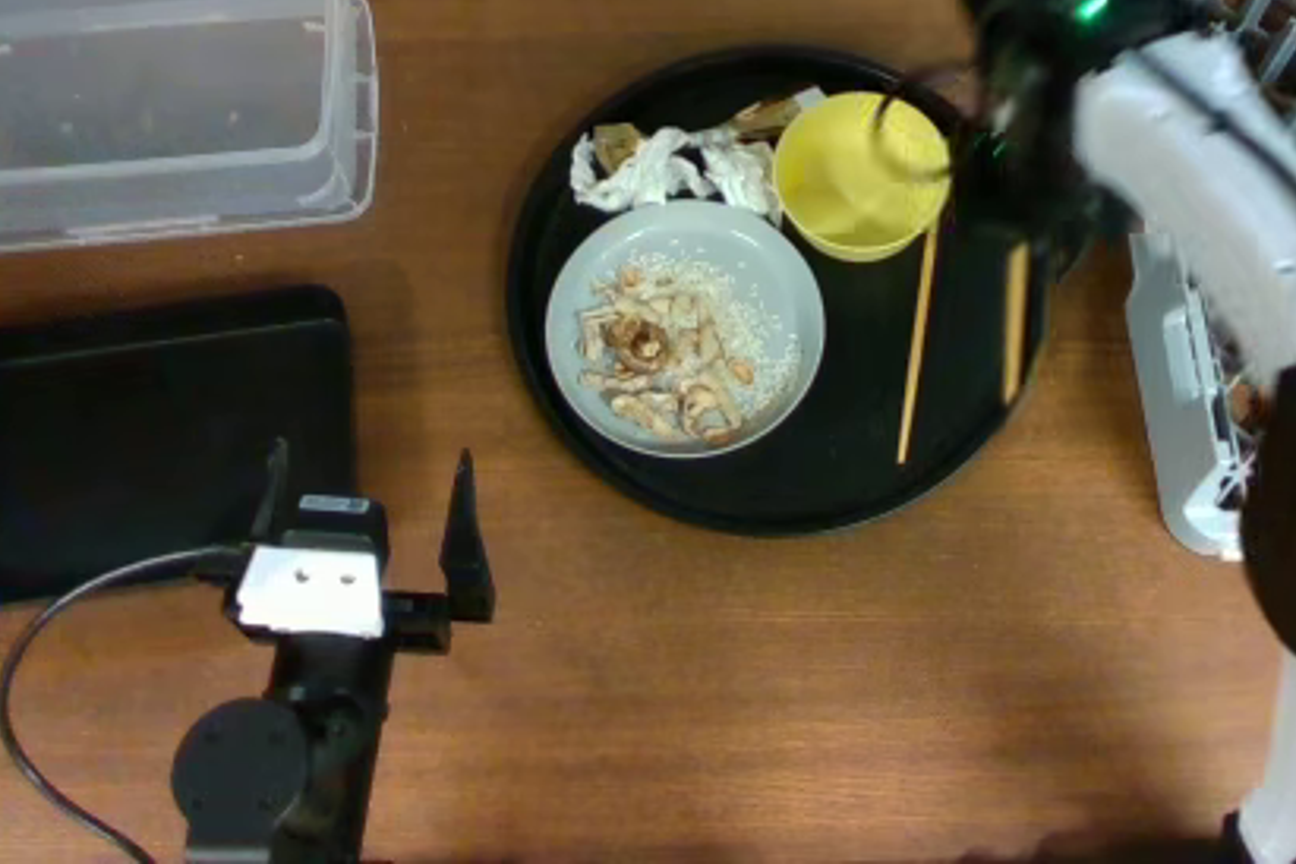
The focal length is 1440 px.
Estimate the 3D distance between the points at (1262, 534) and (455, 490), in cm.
40.0
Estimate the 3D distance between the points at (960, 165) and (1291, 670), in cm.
33.2
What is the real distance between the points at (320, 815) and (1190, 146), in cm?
46.4
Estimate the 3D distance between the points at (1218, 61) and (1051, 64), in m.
0.078
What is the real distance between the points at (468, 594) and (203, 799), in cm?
16.9
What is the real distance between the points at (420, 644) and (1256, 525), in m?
0.420
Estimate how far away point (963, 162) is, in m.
0.812
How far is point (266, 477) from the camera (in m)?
0.751
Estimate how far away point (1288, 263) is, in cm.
52.8
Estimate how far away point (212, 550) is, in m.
0.707
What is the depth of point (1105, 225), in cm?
79.9
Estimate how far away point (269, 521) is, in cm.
76.3
